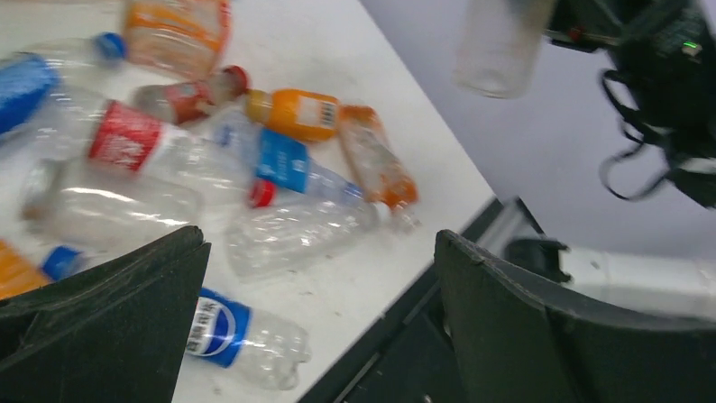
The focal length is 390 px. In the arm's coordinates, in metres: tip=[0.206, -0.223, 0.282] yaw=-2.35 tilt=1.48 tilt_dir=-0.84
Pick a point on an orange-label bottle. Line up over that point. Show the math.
Orange-label bottle: pixel (295, 112)
Going straight down, the gripper lands at: (156, 349)
Gap right in the image ≈ 0.084 m
Gap up in the image ≈ 0.280 m
Image right, in the arm's axes = (cos(yaw), sin(yaw)) = (cos(-2.35), sin(-2.35)) = (-0.703, -0.711)
Image up, in the arm's axes = (-sin(yaw), cos(yaw)) = (0.711, -0.703)
Move = gap right × image right + gap up × image up = 0.084 × (-0.703, -0.711) + 0.280 × (0.711, -0.703) = (0.140, -0.257) m
Goal = tip + move = (0.206, -0.223) + (0.140, -0.257) = (0.346, -0.480) m
Distance to move = √(0.140² + (-0.257)²) = 0.293 m
Lined up already (within 0.02 m)? 0.293 ≥ 0.02, so no
